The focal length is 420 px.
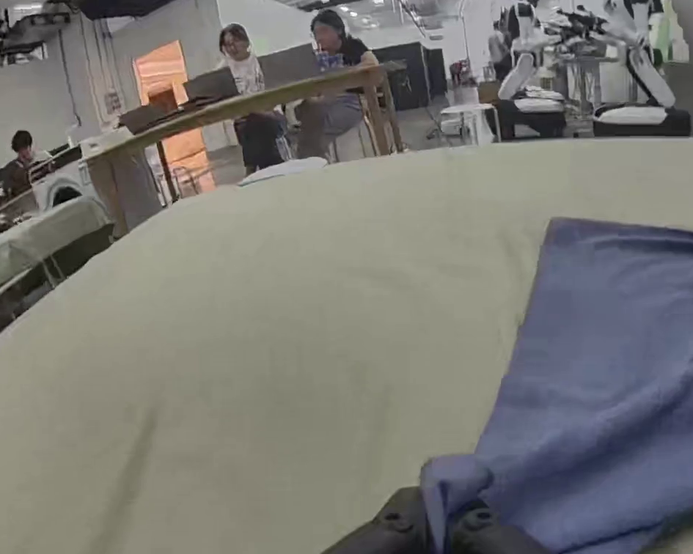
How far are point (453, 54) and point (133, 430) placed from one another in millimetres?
8665

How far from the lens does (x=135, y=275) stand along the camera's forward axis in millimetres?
658

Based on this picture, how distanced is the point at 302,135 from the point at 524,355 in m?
2.448

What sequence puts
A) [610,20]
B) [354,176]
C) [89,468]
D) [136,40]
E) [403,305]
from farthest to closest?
[136,40] → [610,20] → [354,176] → [403,305] → [89,468]

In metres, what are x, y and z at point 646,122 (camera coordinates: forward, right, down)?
(2.176, 1.929, -1.102)

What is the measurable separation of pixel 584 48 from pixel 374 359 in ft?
12.834

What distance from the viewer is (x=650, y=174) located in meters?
0.550

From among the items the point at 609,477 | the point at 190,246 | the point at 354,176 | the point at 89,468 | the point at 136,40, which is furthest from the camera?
the point at 136,40

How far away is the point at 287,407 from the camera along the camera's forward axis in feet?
0.906

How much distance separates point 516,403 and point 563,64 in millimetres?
4051

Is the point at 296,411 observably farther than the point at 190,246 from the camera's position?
No

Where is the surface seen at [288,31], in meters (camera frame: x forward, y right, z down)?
(7.797, -1.396, -5.074)

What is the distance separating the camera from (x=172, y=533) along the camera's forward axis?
0.200 metres

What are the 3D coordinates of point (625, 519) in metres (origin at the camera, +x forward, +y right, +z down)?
(0.109, 0.097, 0.088)

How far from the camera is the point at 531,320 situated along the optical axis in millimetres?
283

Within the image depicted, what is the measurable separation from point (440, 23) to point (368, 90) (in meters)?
7.126

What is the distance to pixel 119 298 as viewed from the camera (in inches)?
22.83

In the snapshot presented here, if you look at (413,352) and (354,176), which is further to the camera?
(354,176)

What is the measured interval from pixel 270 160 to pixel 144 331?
7.592ft

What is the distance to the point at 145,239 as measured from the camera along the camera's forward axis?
884 mm

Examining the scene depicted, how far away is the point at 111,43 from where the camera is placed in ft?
20.768

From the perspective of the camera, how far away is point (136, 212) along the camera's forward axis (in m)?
2.429

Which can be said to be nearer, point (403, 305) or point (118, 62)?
point (403, 305)
